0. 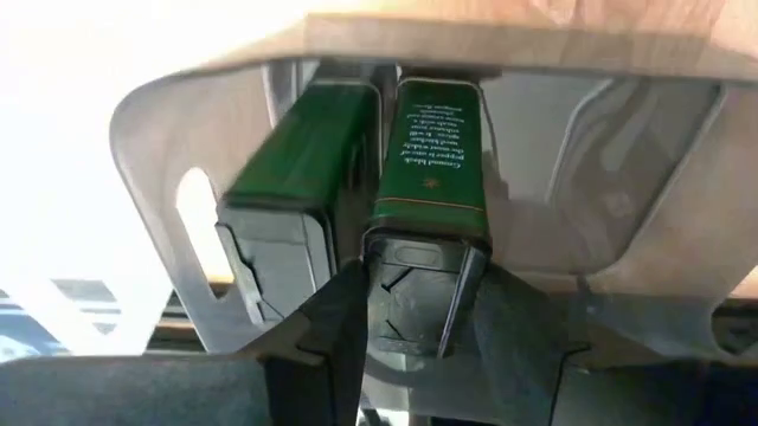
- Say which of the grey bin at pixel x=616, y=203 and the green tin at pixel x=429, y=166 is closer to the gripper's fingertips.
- That would be the green tin.
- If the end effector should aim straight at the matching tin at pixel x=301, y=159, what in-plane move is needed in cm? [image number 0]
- Move the gripper 3.3 centimeters to the left and 3.4 centimeters up.
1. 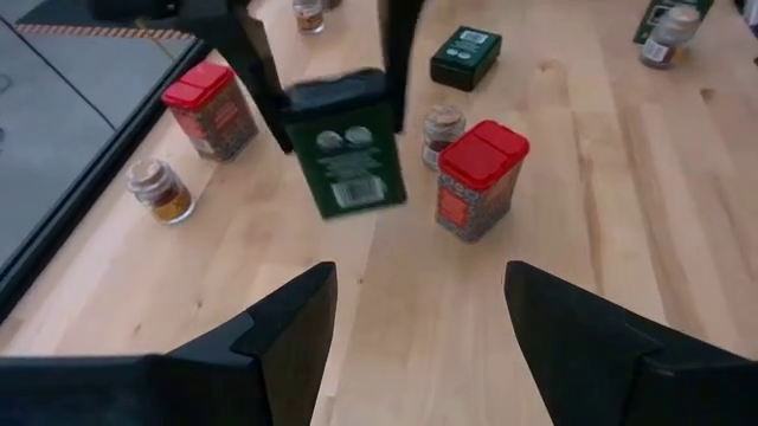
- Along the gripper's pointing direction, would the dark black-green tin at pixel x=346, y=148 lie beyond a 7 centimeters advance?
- yes
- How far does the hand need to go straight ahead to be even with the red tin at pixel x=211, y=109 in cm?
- 28.8 centimeters.
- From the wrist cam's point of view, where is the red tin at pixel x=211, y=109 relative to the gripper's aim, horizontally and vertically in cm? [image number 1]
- 17.7 centimeters to the left and 2.7 centimeters up.
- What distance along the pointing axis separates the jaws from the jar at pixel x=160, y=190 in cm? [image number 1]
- 23.7 centimeters from the fingertips.
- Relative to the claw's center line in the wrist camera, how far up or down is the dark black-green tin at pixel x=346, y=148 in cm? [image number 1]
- 1.9 centimeters up.
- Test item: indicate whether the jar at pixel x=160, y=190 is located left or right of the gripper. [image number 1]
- left
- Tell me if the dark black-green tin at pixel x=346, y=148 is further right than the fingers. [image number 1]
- no
